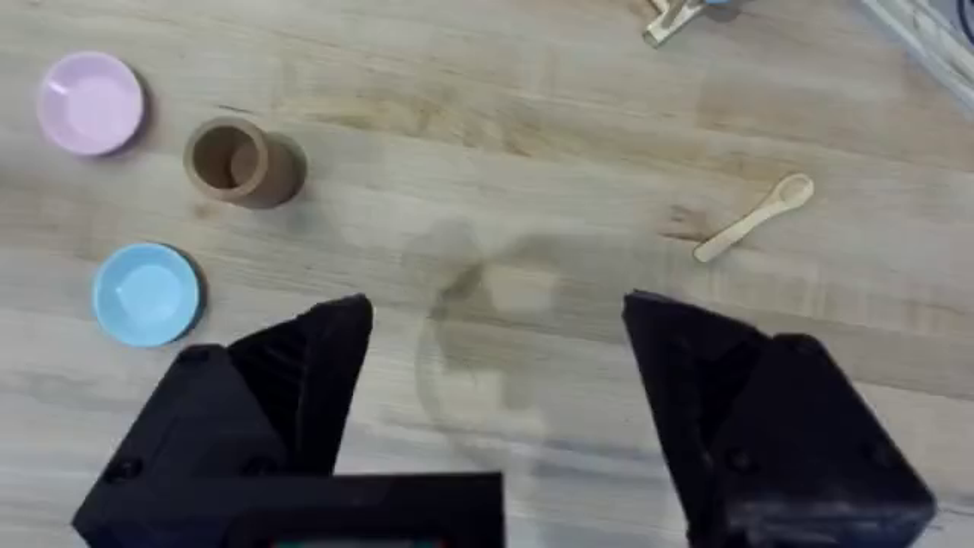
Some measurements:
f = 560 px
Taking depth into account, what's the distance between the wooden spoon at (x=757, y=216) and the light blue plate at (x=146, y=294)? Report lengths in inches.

Roughly 18.9 in

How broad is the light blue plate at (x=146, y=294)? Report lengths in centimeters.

Roughly 8.5 cm

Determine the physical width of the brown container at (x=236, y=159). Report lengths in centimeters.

Roughly 5.5 cm

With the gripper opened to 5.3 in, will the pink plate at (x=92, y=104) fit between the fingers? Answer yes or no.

Yes

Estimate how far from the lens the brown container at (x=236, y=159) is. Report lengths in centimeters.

Roughly 42.2 cm

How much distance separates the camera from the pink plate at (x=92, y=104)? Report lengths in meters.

Roughly 0.430 m

